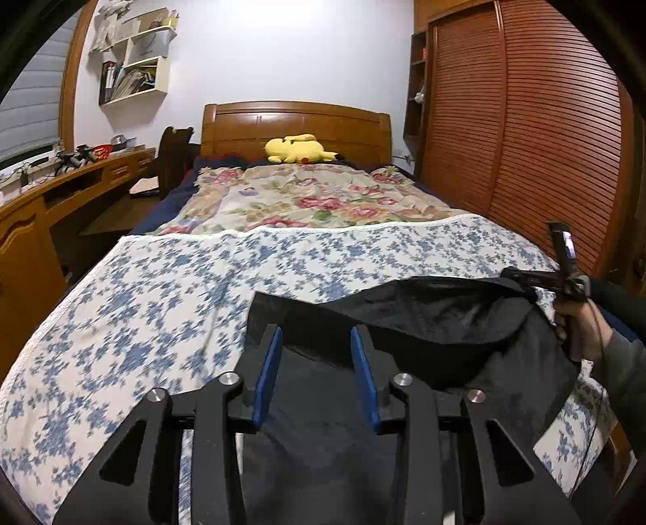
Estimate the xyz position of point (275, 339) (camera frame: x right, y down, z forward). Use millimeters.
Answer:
(-18, 28, 101)

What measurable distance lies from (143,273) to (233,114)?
4.856 ft

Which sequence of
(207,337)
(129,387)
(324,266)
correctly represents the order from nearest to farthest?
(129,387)
(207,337)
(324,266)

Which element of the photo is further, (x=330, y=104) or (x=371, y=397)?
(x=330, y=104)

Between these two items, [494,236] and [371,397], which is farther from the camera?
[494,236]

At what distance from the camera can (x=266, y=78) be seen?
1.370m

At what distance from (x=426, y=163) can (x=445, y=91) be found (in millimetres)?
553

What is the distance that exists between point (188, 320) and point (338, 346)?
240 mm

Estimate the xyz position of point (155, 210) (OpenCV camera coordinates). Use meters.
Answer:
(-0.605, -0.232, 0.771)

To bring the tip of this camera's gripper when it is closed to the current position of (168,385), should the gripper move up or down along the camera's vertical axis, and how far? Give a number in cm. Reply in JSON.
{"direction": "down", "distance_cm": 10.3}

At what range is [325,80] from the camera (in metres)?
1.464

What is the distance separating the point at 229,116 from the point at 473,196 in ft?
5.308

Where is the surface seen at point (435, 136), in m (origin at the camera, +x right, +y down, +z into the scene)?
(0.778, -0.890, 1.322)

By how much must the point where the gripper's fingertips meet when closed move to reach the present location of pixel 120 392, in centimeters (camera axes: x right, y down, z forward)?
(-24.6, 11.6, 8.0)

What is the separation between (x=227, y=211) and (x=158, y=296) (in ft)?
1.561

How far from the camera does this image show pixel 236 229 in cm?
66.1

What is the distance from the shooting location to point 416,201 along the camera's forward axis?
3.367ft

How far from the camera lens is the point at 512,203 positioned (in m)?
0.828

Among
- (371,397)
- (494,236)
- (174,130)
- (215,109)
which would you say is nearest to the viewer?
(371,397)

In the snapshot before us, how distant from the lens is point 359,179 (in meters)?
1.337

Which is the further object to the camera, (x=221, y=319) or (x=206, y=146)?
(x=206, y=146)

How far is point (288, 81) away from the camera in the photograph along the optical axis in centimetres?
141.8

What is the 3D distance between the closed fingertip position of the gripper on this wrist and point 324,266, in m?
0.398

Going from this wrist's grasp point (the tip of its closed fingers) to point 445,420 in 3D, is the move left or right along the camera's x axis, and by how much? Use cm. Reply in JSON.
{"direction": "right", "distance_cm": 4.0}

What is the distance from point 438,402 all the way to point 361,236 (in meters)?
0.635

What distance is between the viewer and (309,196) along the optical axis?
1.014 metres

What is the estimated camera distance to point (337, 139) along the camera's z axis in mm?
1629
